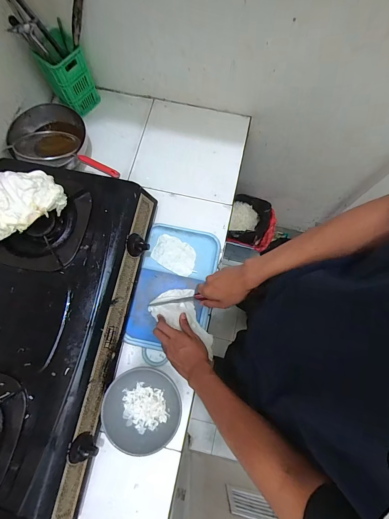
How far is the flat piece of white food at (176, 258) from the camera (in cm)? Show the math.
Opposite edges: (153, 247), (194, 269)
Real size ~ 11.7 cm
Apparent size = sqrt((194 - 153)**2 + (269 - 247)**2) = 47 px
Focal length ~ 280 px
Distance = focal length * real size / apparent size = 280 * 11.7 / 47 = 69.7 cm
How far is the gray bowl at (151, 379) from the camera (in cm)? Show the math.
Opposite edges: (142, 366), (142, 456)
Real size ~ 19.1 cm
Apparent size = 456 - 366 = 90 px
Distance = focal length * real size / apparent size = 280 * 19.1 / 90 = 59.4 cm
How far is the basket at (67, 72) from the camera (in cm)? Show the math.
Opposite edges: (49, 30), (90, 111)
Real size ~ 23.9 cm
Apparent size = sqrt((90 - 49)**2 + (111 - 30)**2) = 91 px
Distance = focal length * real size / apparent size = 280 * 23.9 / 91 = 73.5 cm
